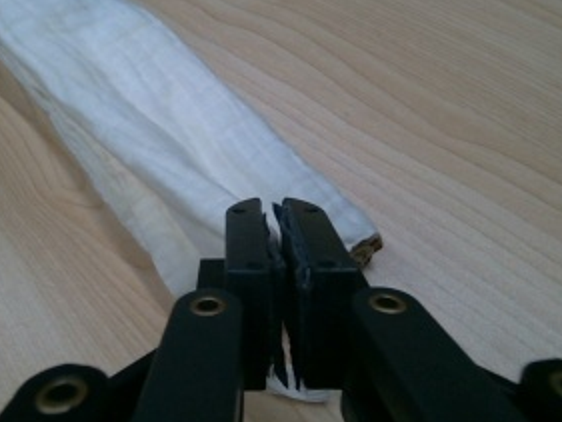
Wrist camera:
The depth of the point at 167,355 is 5.7 cm.
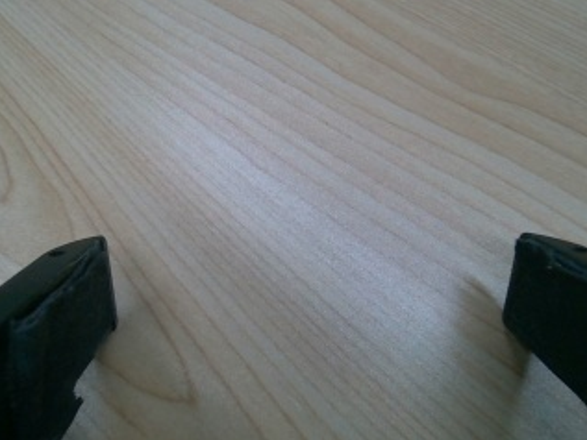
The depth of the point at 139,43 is 13.5 cm.
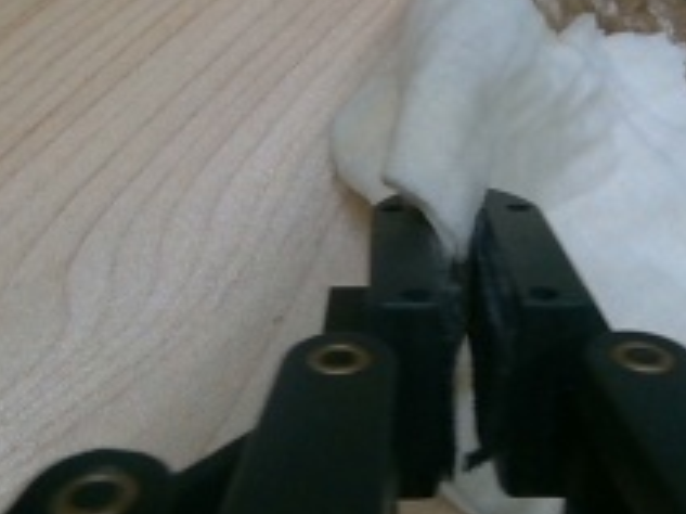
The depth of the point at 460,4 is 11.5 cm.
